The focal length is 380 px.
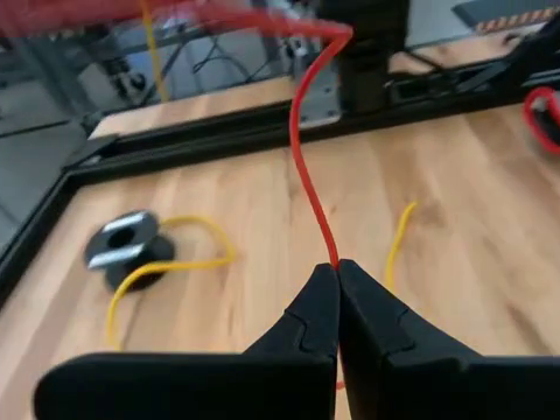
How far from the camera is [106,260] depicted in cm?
31.2

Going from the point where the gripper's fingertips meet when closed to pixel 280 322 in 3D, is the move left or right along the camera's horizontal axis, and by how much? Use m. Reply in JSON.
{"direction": "left", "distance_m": 0.017}

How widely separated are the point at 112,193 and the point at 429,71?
0.39 metres

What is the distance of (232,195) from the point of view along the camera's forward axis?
387 mm

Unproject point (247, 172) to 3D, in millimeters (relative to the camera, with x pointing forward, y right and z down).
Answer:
(409, -34, -40)

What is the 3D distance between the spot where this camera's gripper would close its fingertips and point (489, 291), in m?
0.18

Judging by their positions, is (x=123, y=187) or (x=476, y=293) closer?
(x=476, y=293)

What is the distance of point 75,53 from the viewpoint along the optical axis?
2.18 meters

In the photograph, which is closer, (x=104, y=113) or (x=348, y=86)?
(x=348, y=86)

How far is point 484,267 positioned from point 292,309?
23.1 centimetres

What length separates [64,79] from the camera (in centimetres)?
213.5

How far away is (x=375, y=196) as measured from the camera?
0.33 metres

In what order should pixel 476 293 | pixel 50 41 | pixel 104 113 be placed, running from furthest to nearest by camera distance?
pixel 104 113 > pixel 50 41 > pixel 476 293

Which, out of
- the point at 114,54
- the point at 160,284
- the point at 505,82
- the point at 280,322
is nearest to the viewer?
the point at 280,322

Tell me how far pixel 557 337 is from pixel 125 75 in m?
2.85

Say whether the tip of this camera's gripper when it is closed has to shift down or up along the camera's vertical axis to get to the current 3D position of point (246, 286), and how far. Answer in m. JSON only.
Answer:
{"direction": "down", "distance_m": 0.040}

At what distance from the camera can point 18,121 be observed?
2.79m

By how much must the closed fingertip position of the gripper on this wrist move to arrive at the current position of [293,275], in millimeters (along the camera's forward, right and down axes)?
(186, -6, 31)

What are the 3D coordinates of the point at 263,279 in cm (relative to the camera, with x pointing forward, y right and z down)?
(30.0, -1.3, 5.5)

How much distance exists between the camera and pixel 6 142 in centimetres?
260.8

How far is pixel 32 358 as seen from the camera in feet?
0.99

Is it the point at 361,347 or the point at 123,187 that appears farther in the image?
the point at 123,187

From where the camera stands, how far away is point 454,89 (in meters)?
0.38

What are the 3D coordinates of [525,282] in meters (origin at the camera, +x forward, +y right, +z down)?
(0.239, 0.164, 0.049)

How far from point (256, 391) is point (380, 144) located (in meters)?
0.38

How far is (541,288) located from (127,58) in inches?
112.58

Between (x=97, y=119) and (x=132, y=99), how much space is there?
12.58 inches
